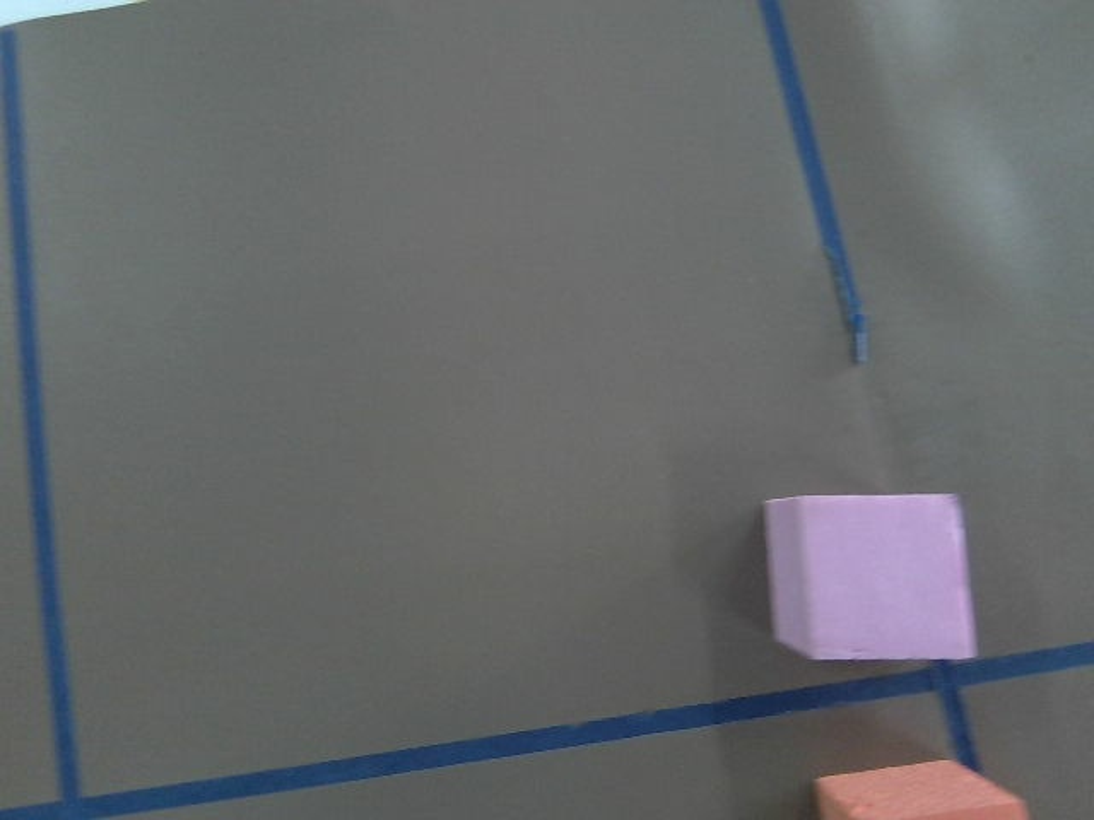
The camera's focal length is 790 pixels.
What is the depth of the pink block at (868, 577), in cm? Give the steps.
Real size ≈ 8.1 cm
Endpoints: (769, 579), (967, 576)
Apparent size = √((967 − 769)² + (579 − 576)²) = 198 px
Distance = focal length × real size ÷ apparent size = 790 × 8.1 ÷ 198 = 32.3 cm
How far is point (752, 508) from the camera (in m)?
0.367
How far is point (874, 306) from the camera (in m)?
0.376
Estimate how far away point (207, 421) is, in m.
0.395
